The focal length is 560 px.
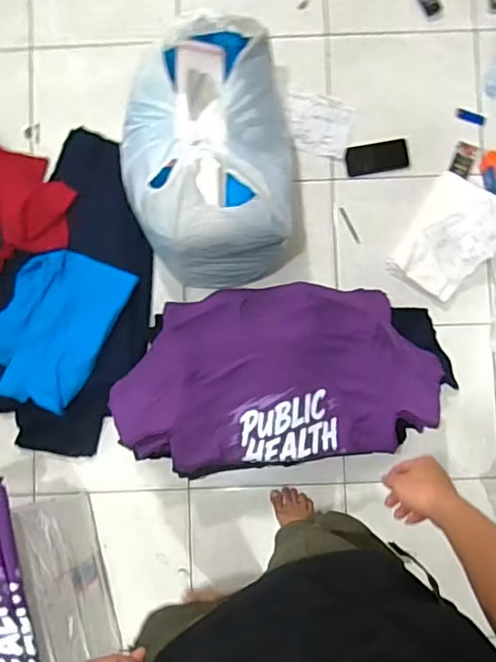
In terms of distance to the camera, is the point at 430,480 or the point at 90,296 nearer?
the point at 430,480

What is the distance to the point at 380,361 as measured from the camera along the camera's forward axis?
1.201 meters

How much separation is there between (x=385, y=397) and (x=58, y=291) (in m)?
0.800

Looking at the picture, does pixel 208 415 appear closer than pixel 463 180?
Yes

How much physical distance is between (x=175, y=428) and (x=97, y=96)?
906 mm

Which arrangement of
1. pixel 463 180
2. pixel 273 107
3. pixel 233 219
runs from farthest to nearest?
pixel 463 180
pixel 273 107
pixel 233 219

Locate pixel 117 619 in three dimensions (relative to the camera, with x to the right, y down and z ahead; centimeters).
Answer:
(-31.6, 70.0, 128.5)

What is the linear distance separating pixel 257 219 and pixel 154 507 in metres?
0.732

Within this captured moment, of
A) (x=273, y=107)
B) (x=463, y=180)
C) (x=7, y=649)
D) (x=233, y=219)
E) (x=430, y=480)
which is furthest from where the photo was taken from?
(x=463, y=180)

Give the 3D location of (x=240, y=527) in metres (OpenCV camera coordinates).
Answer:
(-0.018, 0.487, 1.330)

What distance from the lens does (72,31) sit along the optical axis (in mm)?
1592

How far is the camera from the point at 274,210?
3.726 feet

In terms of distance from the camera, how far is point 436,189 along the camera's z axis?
1.431 meters

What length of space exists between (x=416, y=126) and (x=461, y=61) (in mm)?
201

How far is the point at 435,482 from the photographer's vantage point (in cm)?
63.8

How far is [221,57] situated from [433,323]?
748 mm

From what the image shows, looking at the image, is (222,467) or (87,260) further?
(87,260)

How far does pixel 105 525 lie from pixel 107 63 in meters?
1.173

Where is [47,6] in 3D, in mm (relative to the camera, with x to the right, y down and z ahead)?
(-506, -812, 1603)

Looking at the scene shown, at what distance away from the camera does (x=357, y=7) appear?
1551 mm

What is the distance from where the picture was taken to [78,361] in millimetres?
1351

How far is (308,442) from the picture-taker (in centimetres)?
115.7

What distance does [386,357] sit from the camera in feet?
3.948
